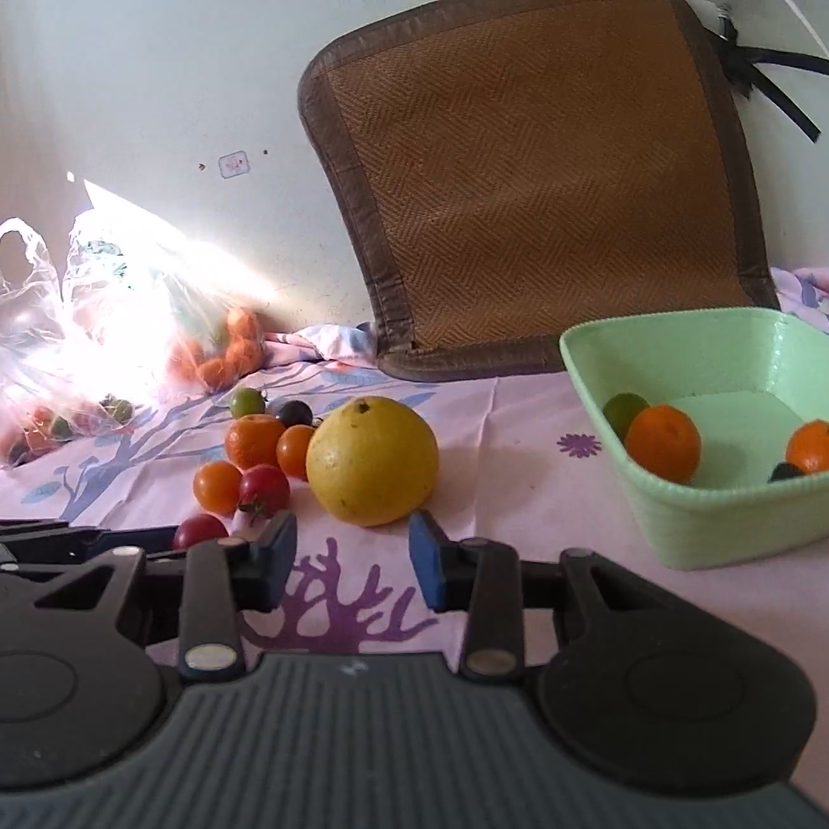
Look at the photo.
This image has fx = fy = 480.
Q1. Is it accurate to tell a viewer of this photo that the small orange fruit located at (664, 441) sits on the left side of the large yellow fruit located at (374, 456)?
A1. no

Q2. Is the list [the small orange fruit located at (664, 441), the large yellow fruit located at (374, 456)] already sorted by image x from largest to smallest, with x growing rightward?
A2. yes

Q3. Would taping a card over the left half of the image leave the light green tray located at (749, 372) mostly uncovered?
A3. yes

